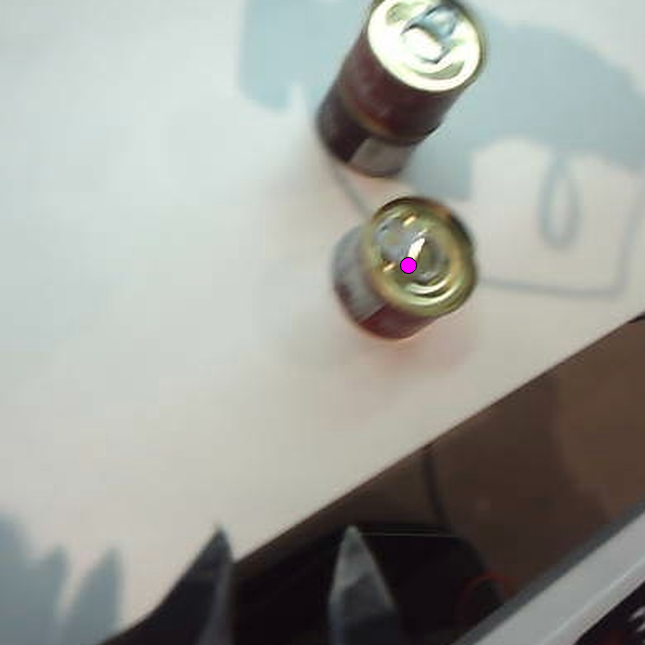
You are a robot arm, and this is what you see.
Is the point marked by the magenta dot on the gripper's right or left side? right
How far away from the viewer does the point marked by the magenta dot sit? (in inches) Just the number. 12.2
